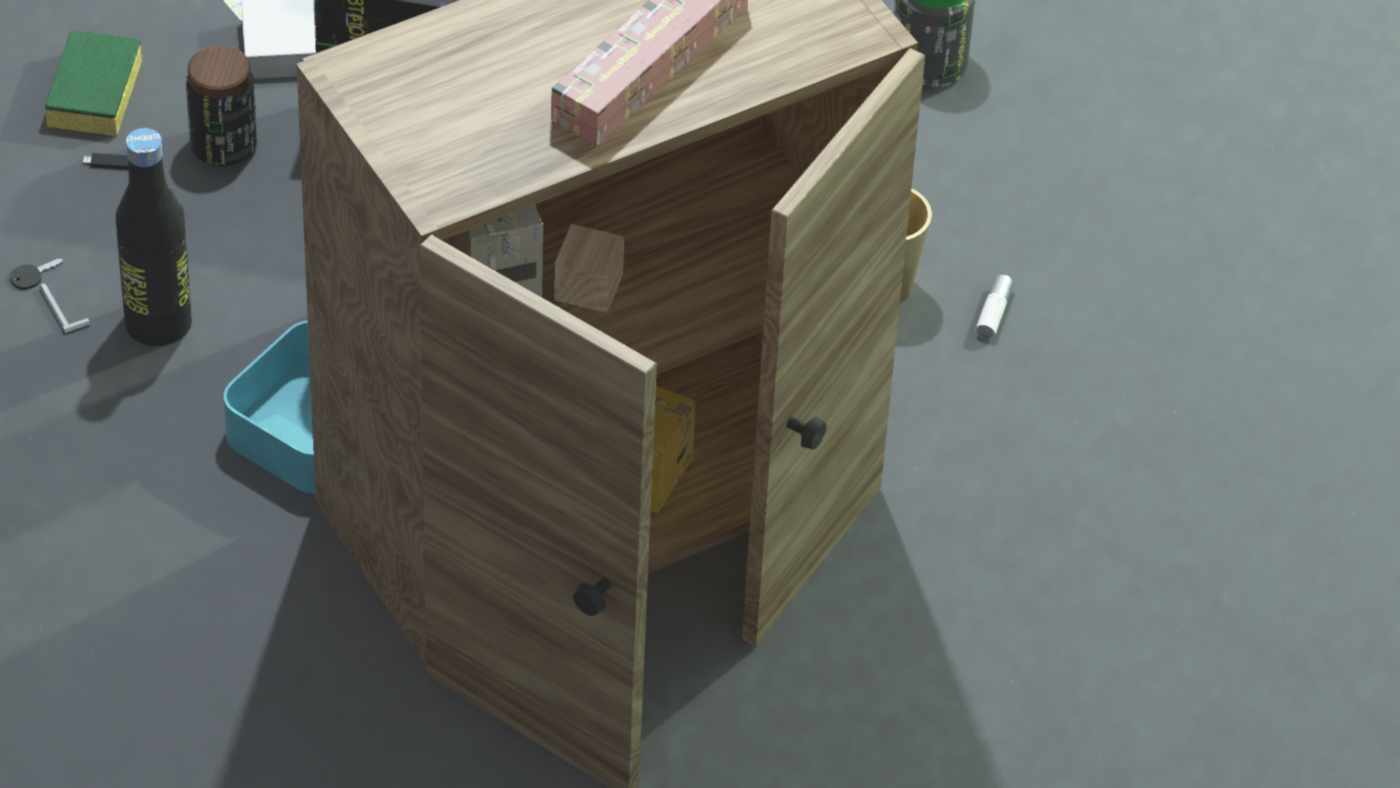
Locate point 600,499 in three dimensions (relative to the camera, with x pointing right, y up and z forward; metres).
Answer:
(-0.076, -0.081, 3.483)

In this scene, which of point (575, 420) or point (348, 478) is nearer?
point (575, 420)

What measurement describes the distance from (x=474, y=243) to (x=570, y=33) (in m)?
0.193

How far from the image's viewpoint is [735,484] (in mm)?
3950

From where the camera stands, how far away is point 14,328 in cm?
405.9

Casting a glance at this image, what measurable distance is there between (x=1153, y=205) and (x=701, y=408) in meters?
0.503

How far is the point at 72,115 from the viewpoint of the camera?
4.207m

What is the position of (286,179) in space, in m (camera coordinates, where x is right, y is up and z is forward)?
(-0.382, 0.198, 4.193)

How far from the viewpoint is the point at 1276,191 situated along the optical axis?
166.47 inches

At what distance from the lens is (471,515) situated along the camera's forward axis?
3613 millimetres

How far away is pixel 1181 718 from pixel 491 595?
0.602 m

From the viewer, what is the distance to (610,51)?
11.515 feet

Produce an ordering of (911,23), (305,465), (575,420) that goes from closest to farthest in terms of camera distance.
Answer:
(575,420), (305,465), (911,23)

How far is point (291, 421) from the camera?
3.994 metres

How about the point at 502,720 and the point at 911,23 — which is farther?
the point at 911,23

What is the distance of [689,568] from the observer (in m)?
3.904

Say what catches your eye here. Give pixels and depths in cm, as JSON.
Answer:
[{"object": "sponge", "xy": [93, 82], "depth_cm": 422.6}, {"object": "battery", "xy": [994, 306], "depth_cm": 409.5}]

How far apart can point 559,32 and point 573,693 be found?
0.540 meters
